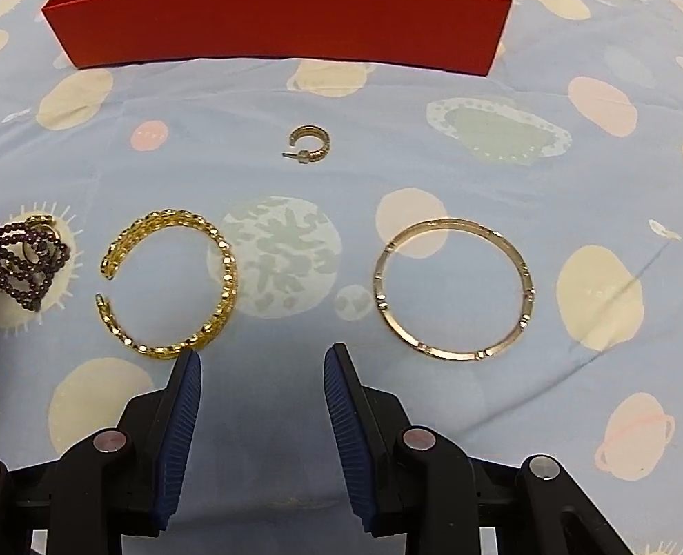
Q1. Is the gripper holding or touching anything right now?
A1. No, its jaws are open with nothing between them.

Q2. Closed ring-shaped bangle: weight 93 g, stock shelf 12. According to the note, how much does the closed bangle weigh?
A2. 93 g

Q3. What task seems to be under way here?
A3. The gripper seems to be about to pick up or sort pieces of jewelry laid out on a cloth.

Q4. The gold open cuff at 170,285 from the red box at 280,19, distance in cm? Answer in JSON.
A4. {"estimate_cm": 13.2}

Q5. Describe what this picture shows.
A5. A two-jawed gripper reaches over a light blue patterned cloth with gold-coloured bangles, a small hoop earring, a string of dark beads and a red box on it.

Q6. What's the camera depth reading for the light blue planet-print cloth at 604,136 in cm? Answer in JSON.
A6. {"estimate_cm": 18.4}

